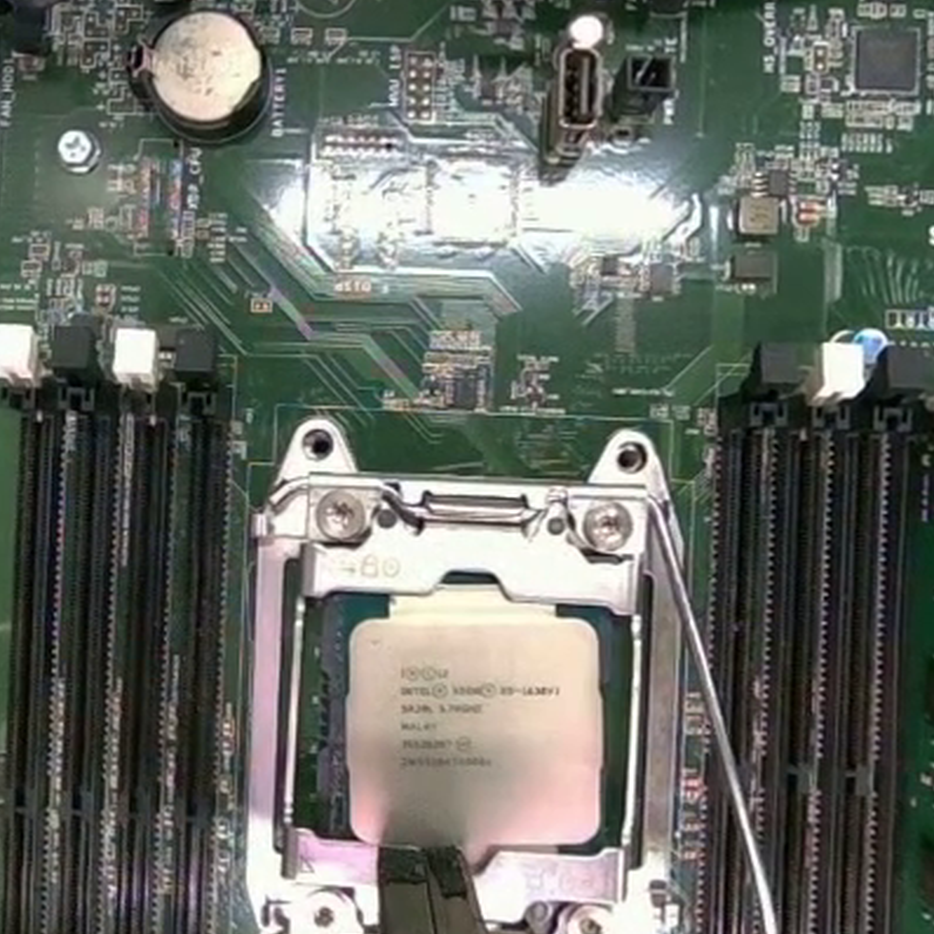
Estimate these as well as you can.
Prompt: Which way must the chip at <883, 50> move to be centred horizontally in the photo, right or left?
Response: Left.

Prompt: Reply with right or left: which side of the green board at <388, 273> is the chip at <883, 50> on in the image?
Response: Right.

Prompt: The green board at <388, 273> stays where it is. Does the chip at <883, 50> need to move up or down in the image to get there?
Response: Down.

